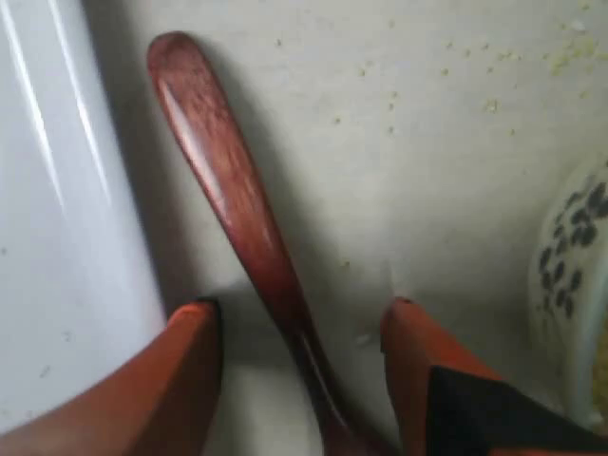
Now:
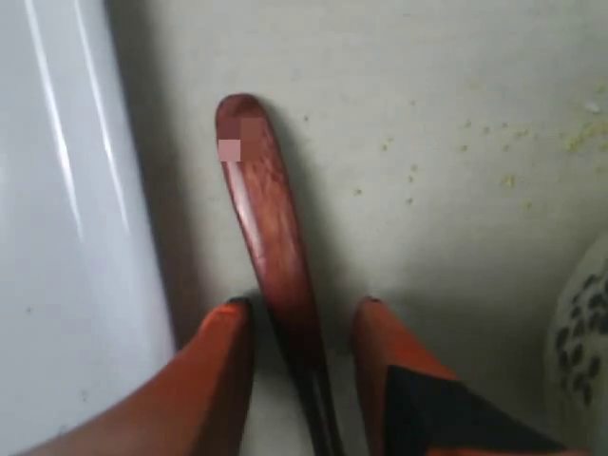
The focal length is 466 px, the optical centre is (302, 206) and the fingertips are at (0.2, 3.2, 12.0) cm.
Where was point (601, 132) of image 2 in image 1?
[586, 53]
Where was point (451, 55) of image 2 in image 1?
out of view
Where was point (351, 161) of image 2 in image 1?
[329, 88]
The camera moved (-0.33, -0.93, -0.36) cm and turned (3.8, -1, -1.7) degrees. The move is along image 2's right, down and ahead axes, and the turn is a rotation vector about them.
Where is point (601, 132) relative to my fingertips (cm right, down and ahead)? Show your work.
Same point in image 1: (586, 53)
Lens distortion: small
Without the rotation = (586, 53) rotated by (-3.8, 1, 1.7) degrees = (596, 94)
Parallax in y = 94 - 132 = -38 px
Pixels from centre = 94 - 206 = -112 px
Depth = (focal length * move down - pixels from centre * move ahead) / parallax = (466 * (-0.93) - (-112) * (-0.36)) / (-38) = (-433.38 - 40.32) / (-38) = -473.7 / (-38) = 12.5 cm
Right of the camera = (x - centre x) * depth / focal length = (601 - 302) * 12.5 / 466 = 8.0 cm
Down from the camera = (y - centre y) * depth / focal length = (132 - 206) * 12.5 / 466 = -2.0 cm
Offset = (right, down, depth) - fingertips = (8.0, -2.0, 12.5) - (0.2, 3.2, 12.0) = (7.8, -5.2, 0.5) cm
Between the fingers? no
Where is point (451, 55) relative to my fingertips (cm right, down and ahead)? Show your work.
Same point in image 1: out of view, so can't triangulate
Estimated depth ≈ 11.7 cm
Right of the camera = (x - centre x) * depth / focal length = (451 - 302) * 11.7 / 466 = 3.7 cm
Down from the camera = (y - centre y) * depth / focal length = (55 - 206) * 11.7 / 466 = -3.8 cm
Offset = (right, down, depth) - fingertips = (3.7, -3.8, 11.7) - (0.2, 3.2, 12.0) = (3.5, -7.0, -0.3) cm
Between the fingers? no
